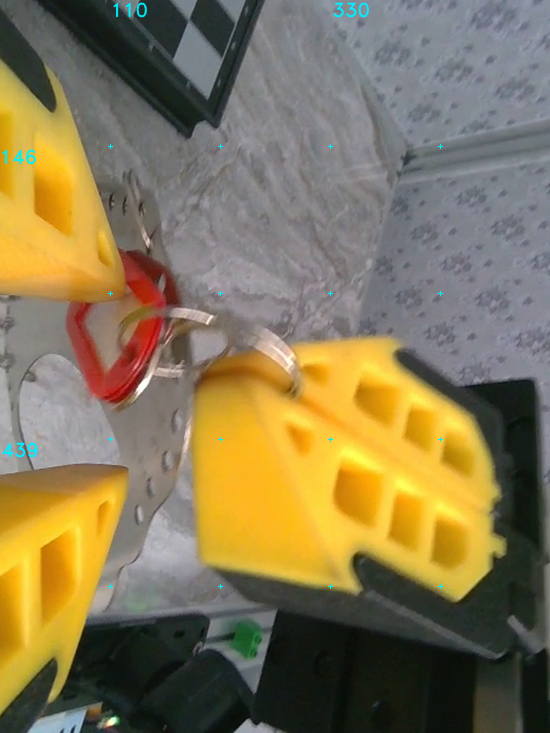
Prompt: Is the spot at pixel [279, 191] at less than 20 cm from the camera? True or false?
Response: False.

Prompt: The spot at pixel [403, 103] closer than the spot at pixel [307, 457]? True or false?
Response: False.

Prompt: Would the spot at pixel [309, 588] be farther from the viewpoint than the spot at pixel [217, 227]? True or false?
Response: False.

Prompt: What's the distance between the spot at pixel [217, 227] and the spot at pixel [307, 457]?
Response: 44 cm.

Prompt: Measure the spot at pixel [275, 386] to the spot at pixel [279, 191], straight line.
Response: 51 cm.

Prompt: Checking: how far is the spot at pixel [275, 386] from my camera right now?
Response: 8 cm.

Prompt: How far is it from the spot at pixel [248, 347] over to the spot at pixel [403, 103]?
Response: 77 cm.

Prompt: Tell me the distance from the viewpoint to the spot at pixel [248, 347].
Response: 8 cm.

